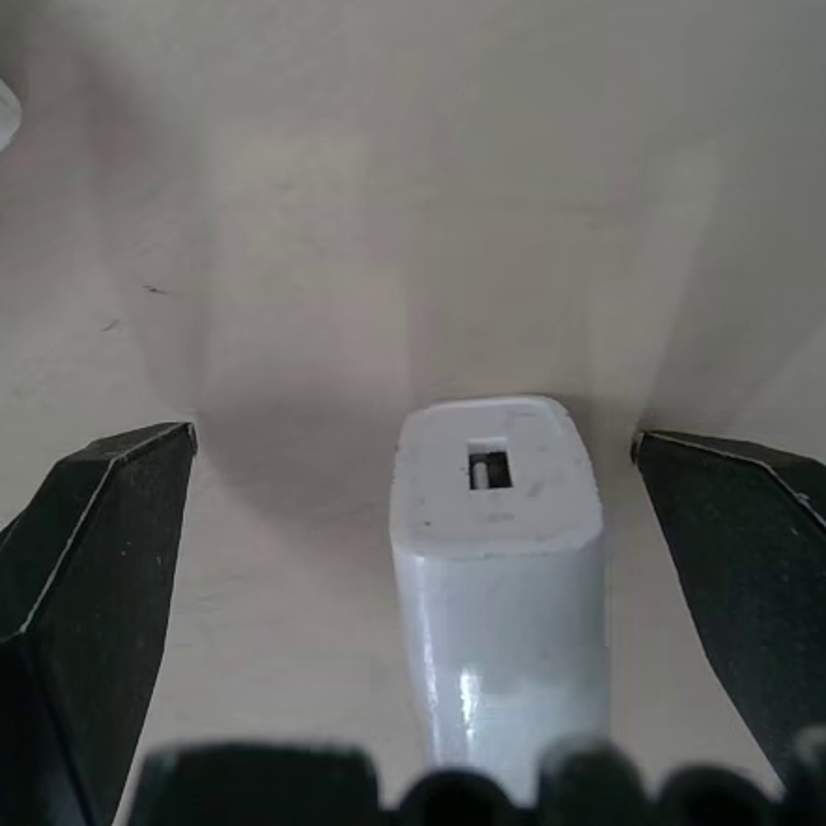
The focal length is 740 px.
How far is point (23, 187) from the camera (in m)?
0.094
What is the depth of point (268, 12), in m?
0.083
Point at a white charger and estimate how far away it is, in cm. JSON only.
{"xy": [498, 548], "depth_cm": 7.9}
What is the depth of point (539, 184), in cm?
9.1
